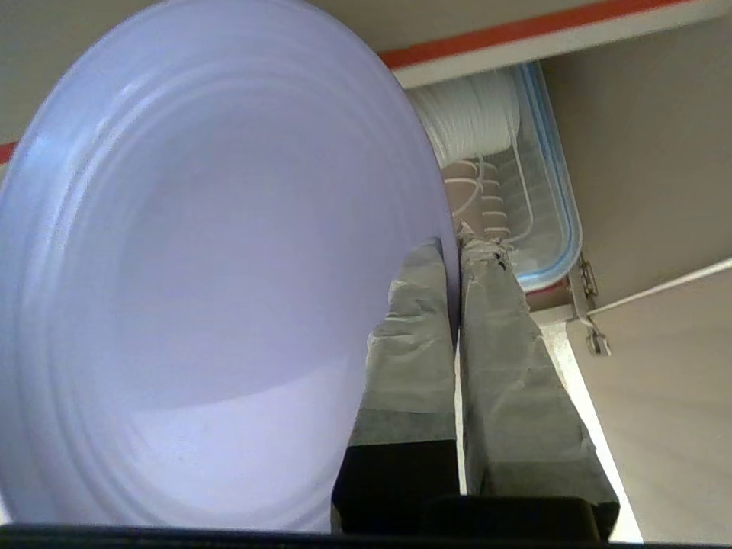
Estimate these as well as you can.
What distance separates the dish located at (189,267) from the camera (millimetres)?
Maybe 207mm.
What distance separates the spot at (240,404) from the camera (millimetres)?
Maybe 193mm.
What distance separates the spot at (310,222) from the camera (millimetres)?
Maybe 181mm.
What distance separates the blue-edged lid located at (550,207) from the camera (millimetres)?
Maybe 382mm.
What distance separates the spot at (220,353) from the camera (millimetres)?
Maybe 199mm.
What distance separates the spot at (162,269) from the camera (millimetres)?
Maybe 212mm.
